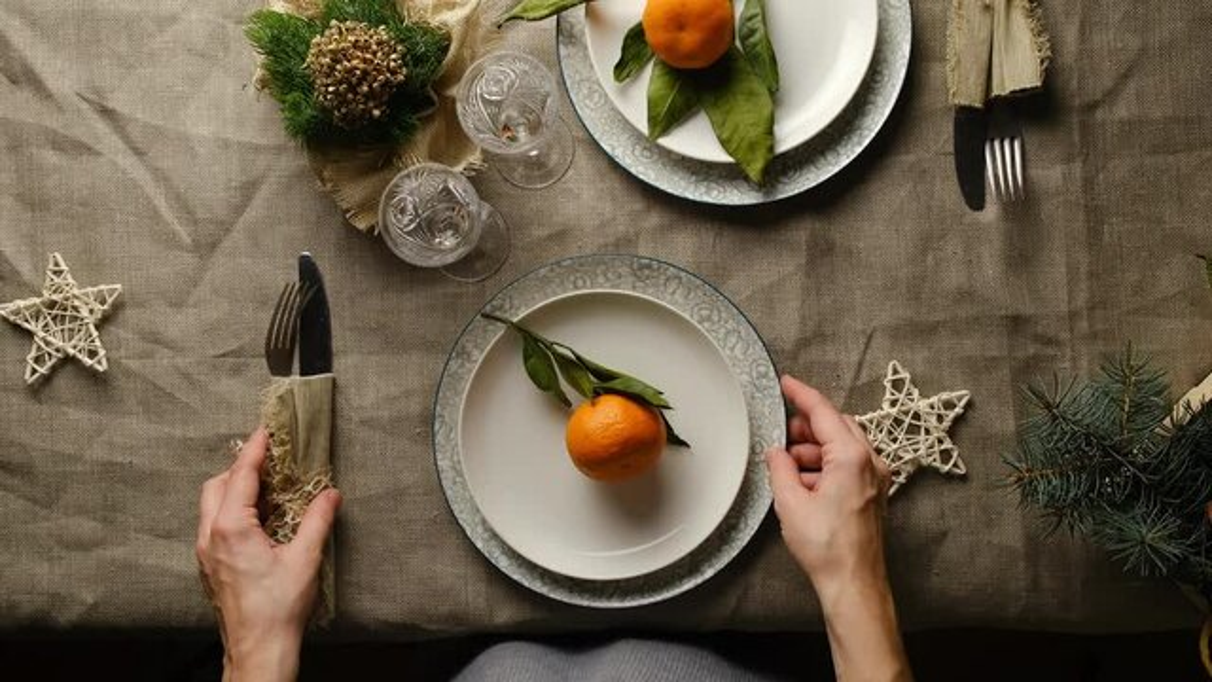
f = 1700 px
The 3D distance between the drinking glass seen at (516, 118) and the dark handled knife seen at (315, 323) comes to 0.22 metres.
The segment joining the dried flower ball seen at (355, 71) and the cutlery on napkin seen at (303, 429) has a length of 0.27 metres.
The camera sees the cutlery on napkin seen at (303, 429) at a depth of 1.30 metres.
